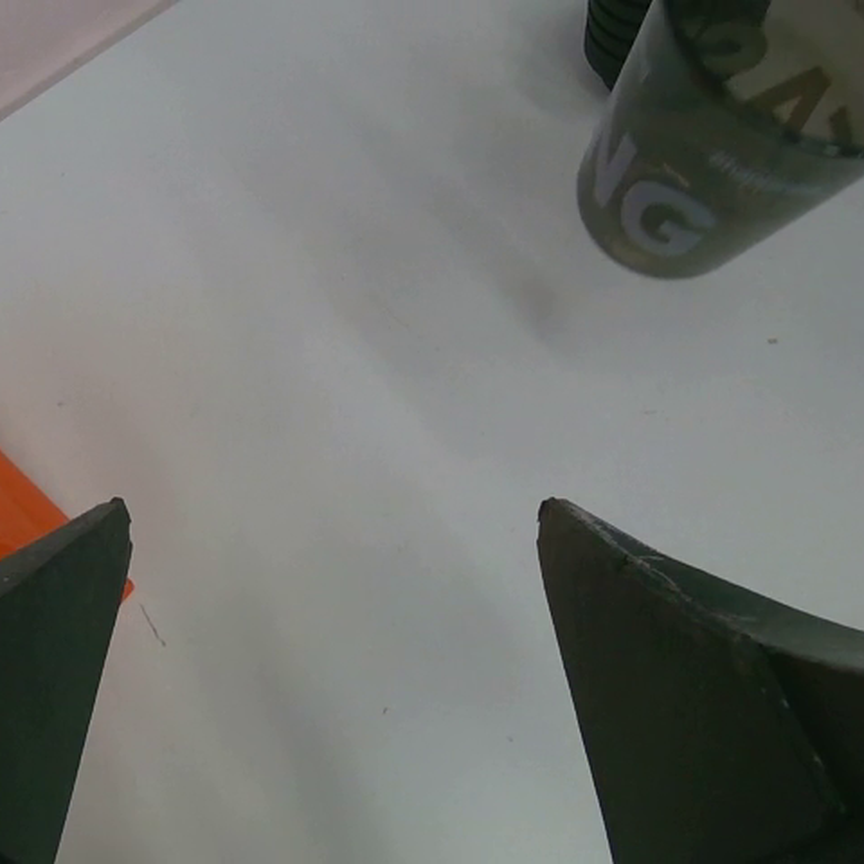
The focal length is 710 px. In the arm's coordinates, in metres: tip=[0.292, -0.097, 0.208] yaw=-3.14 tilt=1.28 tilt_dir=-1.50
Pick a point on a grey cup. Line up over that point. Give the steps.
Grey cup: pixel (729, 152)
Going straight down, the gripper lands at: (427, 633)
Error right in the image ≈ 0.102 m
Error up in the image ≈ 0.096 m
Image right, in the arm's axes = (cos(yaw), sin(yaw)) = (cos(-3.14), sin(-3.14)) = (-1.000, -0.002)
Image up, in the arm's axes = (-sin(yaw), cos(yaw)) = (0.002, -1.000)
Move = error right * image right + error up * image up = 0.102 * (-1.000, -0.002) + 0.096 * (0.002, -1.000) = (-0.102, -0.096) m
Target = tip + move = (0.292, -0.097) + (-0.102, -0.096) = (0.190, -0.193) m
Length of the move = sqrt((-0.102)^2 + (-0.096)^2) = 0.140 m
Lined up before the move (within 0.02 m)? 0.140 >= 0.02, so no
